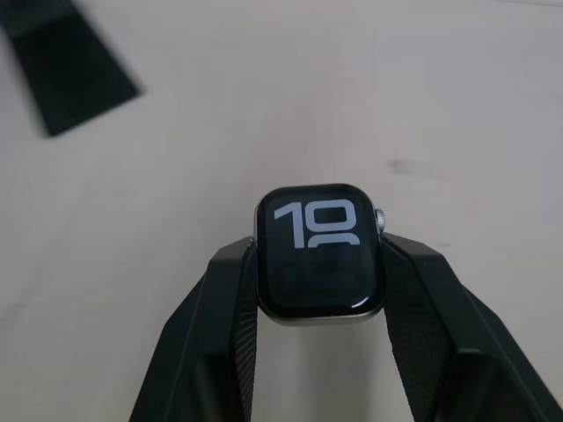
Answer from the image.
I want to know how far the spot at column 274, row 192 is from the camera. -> about 10.2cm
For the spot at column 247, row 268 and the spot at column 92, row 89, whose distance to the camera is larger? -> the spot at column 92, row 89
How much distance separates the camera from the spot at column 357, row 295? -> about 8.5cm
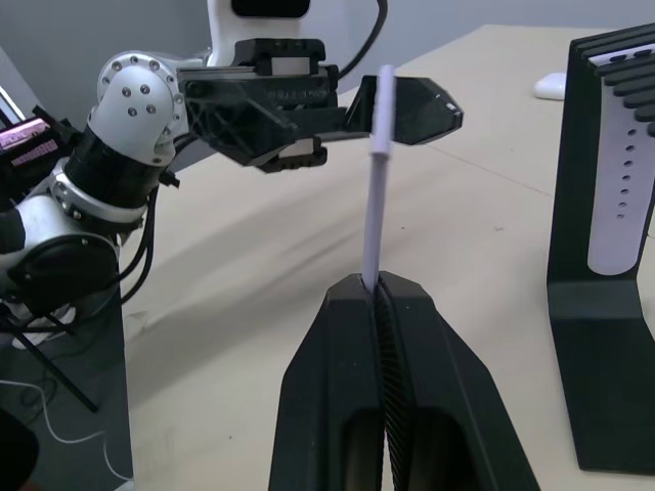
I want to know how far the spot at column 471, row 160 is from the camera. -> about 44.8cm
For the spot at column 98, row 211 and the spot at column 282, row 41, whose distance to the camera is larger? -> the spot at column 98, row 211
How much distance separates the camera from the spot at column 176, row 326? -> about 36.1cm
